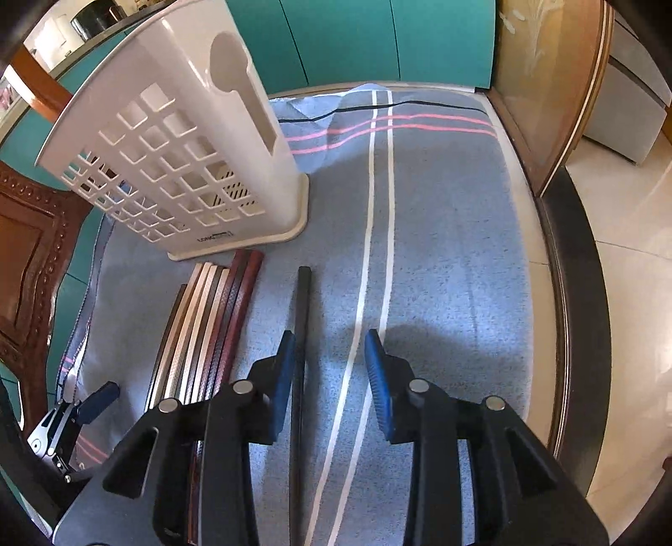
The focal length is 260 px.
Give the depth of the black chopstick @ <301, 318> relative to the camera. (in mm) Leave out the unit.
137

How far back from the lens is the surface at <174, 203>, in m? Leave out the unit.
0.127

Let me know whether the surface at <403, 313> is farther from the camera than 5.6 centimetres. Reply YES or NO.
YES

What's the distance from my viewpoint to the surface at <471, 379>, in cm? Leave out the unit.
10.5

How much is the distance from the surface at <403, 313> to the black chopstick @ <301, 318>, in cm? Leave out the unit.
5.4

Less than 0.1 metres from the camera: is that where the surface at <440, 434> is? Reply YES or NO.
YES

